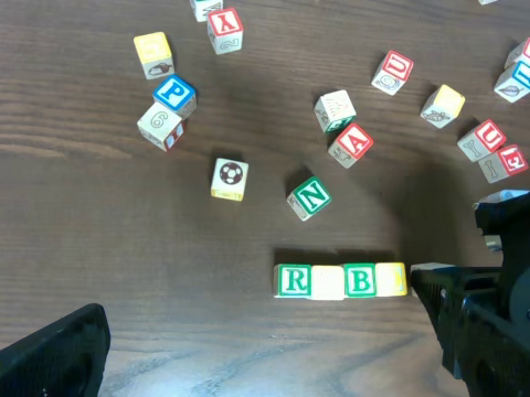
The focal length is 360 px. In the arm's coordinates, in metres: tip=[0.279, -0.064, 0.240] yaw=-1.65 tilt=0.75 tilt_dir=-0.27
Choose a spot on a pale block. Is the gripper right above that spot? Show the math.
Pale block: at (225, 29)
Spot straight below the gripper: (228, 306)
Gap right in the image ≈ -0.018 m
Gap up in the image ≈ 0.272 m
Image right, in the arm's axes = (cos(yaw), sin(yaw)) = (cos(-1.65), sin(-1.65)) = (-0.079, -0.997)
Image up, in the arm's axes = (-sin(yaw), cos(yaw)) = (0.997, -0.079)
Move = gap right · image right + gap up · image up = -0.018 · (-0.079, -0.997) + 0.272 · (0.997, -0.079) = (0.273, -0.004) m
New position = tip + move = (0.279, -0.064) + (0.273, -0.004) = (0.552, -0.068) m
Length of the move = √(0.273² + (-0.004)²) = 0.273 m
Lined up (within 0.02 m)? 0.273 ≥ 0.02, so no
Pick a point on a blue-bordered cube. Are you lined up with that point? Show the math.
Blue-bordered cube: at (173, 94)
Spot straight below the gripper: (228, 306)
Gap right in the image ≈ -0.062 m
Gap up in the image ≈ 0.193 m
Image right, in the arm's axes = (cos(yaw), sin(yaw)) = (cos(-1.65), sin(-1.65)) = (-0.079, -0.997)
Image up, in the arm's axes = (-sin(yaw), cos(yaw)) = (0.997, -0.079)
Move = gap right · image right + gap up · image up = -0.062 · (-0.079, -0.997) + 0.193 · (0.997, -0.079) = (0.197, 0.047) m
New position = tip + move = (0.279, -0.064) + (0.197, 0.047) = (0.476, -0.017) m
Length of the move = √(0.197² + 0.047²) = 0.203 m
Lined up (within 0.02 m)? 0.203 ≥ 0.02, so no
